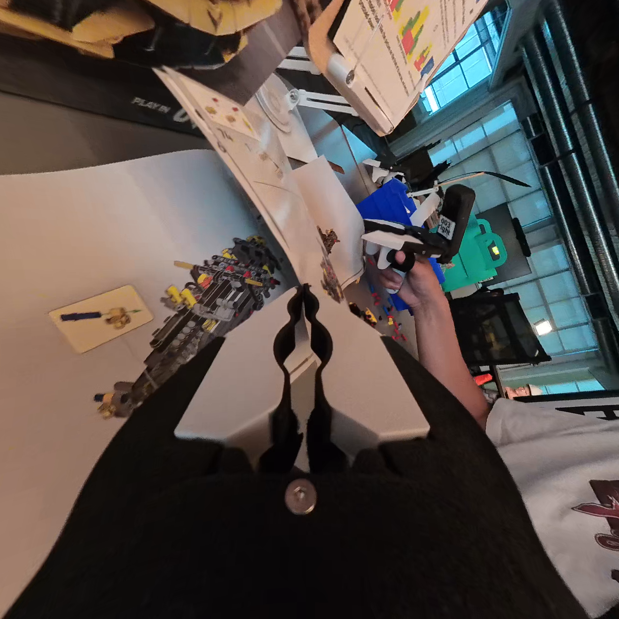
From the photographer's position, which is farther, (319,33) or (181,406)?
(319,33)

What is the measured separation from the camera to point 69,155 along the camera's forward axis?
0.163 m

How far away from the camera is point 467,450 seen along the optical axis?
0.201ft

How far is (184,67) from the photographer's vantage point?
0.614ft

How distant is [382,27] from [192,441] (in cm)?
40.9

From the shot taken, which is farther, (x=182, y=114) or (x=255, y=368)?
(x=182, y=114)

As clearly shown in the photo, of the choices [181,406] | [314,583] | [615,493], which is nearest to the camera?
[314,583]

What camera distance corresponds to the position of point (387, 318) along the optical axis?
22.17 inches

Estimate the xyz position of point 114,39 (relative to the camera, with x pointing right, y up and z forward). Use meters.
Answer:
(-0.109, 0.151, 0.149)

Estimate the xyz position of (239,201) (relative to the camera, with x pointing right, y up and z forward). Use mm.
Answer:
(-65, 100, 247)

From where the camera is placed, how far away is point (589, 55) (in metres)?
3.787

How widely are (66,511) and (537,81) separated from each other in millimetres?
7375

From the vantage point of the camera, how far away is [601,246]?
4.773 metres

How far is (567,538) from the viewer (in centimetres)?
29.1

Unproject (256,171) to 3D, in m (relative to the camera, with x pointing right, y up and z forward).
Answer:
(-0.032, 0.081, 0.158)

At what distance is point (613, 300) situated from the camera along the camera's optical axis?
495.8 centimetres

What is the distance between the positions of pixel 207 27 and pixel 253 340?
21.0 cm

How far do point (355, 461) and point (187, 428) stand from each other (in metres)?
0.041

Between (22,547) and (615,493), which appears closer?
(22,547)

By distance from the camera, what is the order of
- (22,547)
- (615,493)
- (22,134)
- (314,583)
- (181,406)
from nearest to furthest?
(314,583) < (181,406) < (22,547) < (22,134) < (615,493)

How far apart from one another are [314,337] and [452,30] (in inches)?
21.05

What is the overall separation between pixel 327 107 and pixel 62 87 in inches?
15.74

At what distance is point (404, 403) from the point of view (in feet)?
0.237
